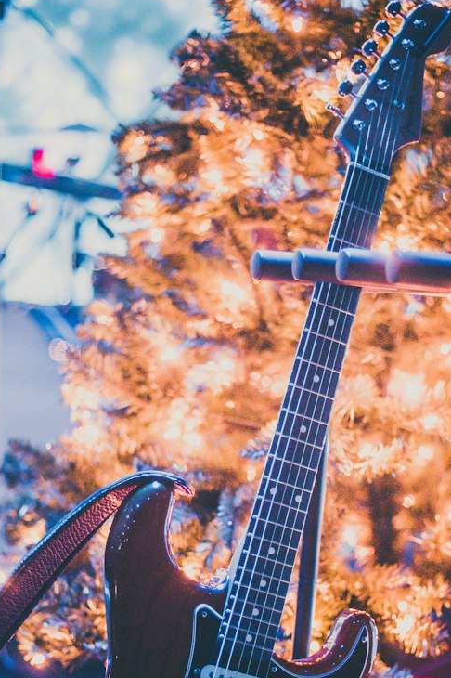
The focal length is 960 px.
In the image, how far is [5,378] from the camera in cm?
321

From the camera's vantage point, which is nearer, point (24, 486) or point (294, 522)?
point (294, 522)

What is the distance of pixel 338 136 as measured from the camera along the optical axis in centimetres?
134

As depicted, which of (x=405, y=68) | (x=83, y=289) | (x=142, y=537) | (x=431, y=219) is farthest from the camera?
(x=83, y=289)

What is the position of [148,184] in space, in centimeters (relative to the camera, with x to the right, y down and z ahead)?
(-16, -33, 210)

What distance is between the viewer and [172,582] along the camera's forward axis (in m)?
1.09

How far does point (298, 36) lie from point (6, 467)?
104cm

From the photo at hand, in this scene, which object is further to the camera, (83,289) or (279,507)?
(83,289)

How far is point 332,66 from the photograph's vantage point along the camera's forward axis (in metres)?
1.91

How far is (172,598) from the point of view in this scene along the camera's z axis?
3.55ft

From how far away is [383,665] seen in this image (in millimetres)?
1802

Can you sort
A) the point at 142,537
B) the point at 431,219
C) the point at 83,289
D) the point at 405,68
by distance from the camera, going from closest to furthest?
the point at 142,537
the point at 405,68
the point at 431,219
the point at 83,289

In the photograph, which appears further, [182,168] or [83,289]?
[83,289]

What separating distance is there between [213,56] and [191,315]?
0.51 metres

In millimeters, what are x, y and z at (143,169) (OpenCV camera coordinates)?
(-169, -347, 2048)

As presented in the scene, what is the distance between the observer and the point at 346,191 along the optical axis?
131cm

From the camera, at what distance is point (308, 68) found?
1900mm

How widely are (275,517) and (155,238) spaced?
1018 mm

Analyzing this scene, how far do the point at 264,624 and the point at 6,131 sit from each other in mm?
3149

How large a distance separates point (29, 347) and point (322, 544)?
1.54 m

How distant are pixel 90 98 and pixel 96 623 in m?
2.50

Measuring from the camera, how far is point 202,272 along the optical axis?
2037mm

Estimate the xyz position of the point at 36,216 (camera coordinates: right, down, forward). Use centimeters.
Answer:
(-70, -44, 366)
